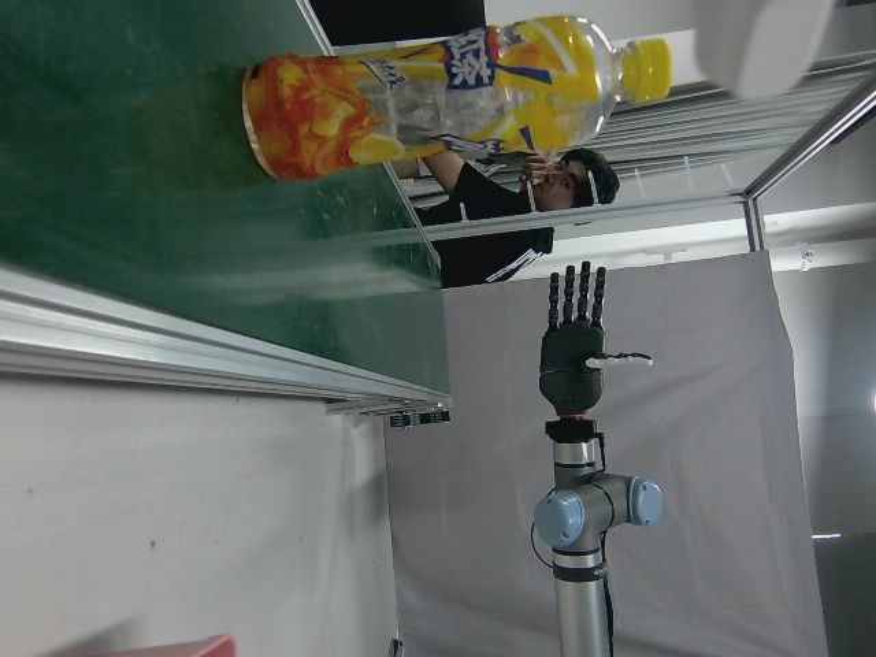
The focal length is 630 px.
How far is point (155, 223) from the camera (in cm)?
23.6
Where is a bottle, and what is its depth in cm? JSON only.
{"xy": [527, 85], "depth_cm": 34.4}
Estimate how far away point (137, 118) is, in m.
0.229
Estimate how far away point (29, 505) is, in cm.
42.0
